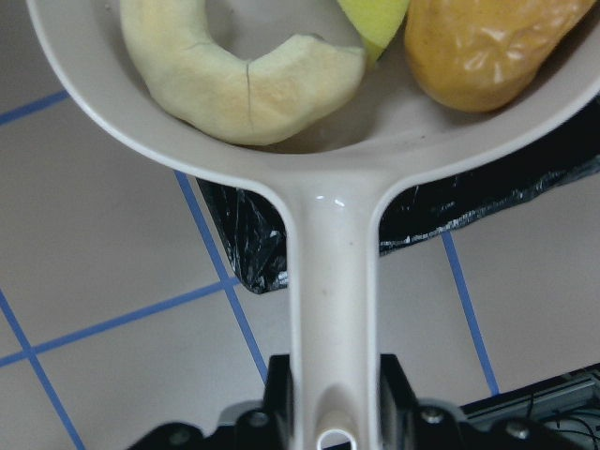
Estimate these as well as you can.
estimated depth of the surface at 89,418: 0.496 m
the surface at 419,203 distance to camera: 0.322 m
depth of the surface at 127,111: 0.168 m
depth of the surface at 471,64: 0.167 m
